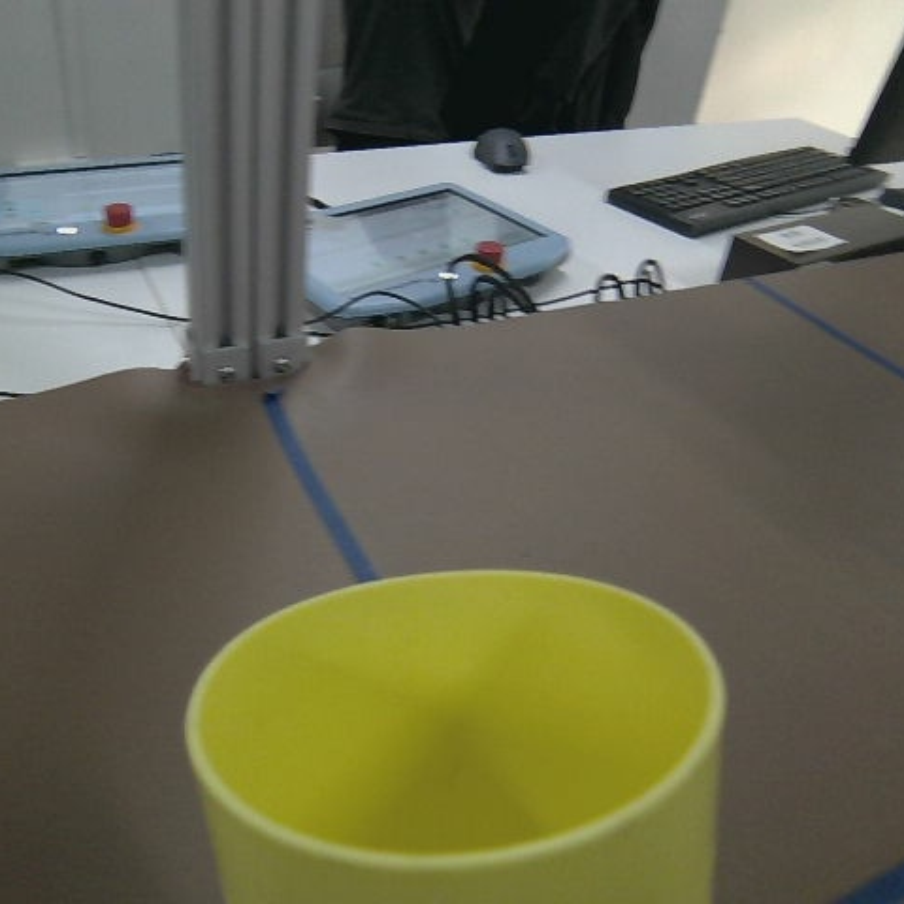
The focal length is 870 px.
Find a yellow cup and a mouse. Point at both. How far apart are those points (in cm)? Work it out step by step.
Yellow cup: pixel (454, 735), depth ≈ 15.6 cm
Mouse: pixel (501, 149), depth ≈ 111.0 cm
Difference in the image plane ≈ 45.3 cm
Depth difference = 111.0 − 15.6 = 95.4 cm
Distance = √(difference in the image plane² + depth difference²) = √(45.3² + 95.4²) = 105.6 cm
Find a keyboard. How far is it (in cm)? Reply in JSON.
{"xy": [697, 202], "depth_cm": 101.1}
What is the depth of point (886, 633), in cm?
37.6
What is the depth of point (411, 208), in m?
0.940
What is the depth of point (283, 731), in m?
0.139
